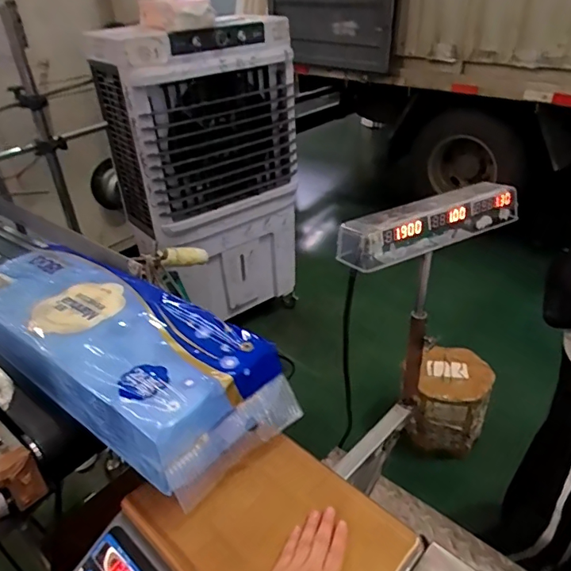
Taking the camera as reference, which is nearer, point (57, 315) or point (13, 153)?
point (57, 315)

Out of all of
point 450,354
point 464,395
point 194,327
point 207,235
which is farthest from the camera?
point 207,235

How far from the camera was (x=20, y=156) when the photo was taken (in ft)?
4.14

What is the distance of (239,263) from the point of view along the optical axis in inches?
83.04

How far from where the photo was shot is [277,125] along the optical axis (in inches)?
81.41

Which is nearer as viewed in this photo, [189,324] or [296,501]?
[296,501]

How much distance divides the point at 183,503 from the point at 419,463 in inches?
53.62

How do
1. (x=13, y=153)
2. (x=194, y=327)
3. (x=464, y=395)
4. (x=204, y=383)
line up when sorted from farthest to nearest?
(x=464, y=395), (x=13, y=153), (x=194, y=327), (x=204, y=383)

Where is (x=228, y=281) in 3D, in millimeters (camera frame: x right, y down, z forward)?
(-242, -15, 2079)

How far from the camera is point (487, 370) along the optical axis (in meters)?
1.69

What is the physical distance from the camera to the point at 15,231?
1245 mm

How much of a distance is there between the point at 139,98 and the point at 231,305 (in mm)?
940

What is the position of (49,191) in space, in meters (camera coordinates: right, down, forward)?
(-0.712, -0.284, 1.468)

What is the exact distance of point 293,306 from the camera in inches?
98.36

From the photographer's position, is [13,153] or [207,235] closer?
[13,153]

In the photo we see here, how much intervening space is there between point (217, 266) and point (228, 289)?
12.2 centimetres

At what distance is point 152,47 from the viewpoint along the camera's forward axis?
165.6 centimetres

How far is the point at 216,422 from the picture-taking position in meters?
0.59

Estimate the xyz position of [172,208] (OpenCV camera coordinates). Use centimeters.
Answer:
(-41.1, -28.1, 176.9)

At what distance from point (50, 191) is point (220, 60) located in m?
0.79

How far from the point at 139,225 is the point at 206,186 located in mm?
314

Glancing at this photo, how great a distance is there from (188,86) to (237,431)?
1.46 meters

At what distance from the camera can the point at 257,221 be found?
2133mm
